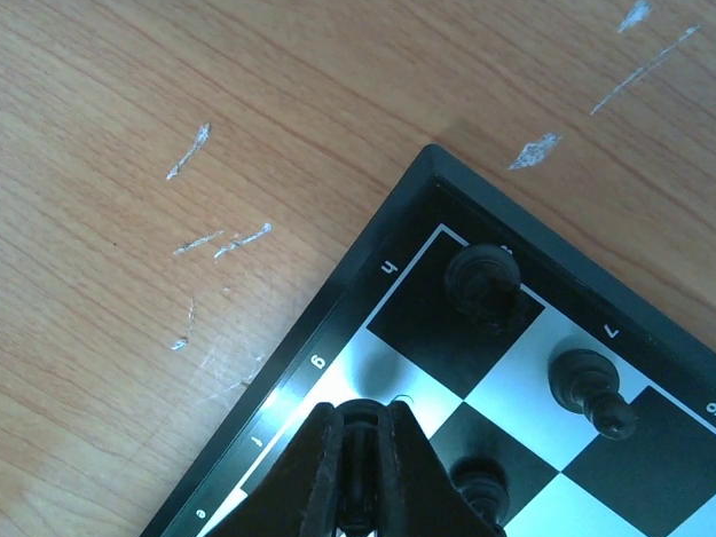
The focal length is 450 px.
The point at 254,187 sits 13 centimetres from the camera.
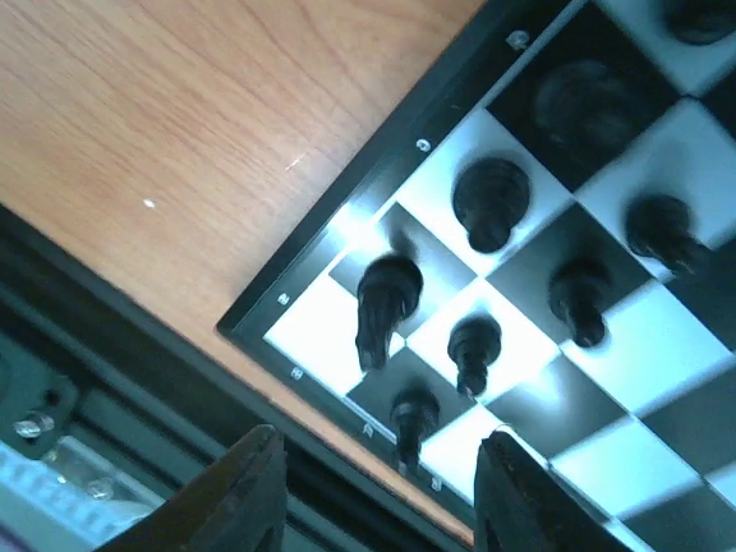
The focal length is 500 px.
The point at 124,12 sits 14 centimetres from the camera.
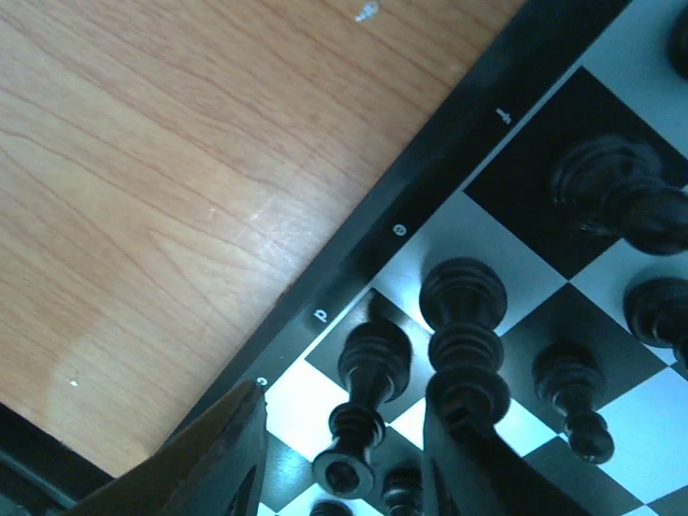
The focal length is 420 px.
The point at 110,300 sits 15 centimetres from the camera.
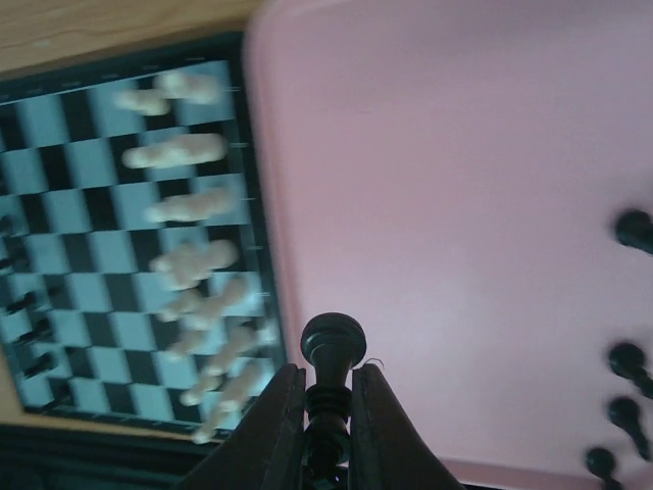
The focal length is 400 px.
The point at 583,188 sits 21 centimetres from the camera.
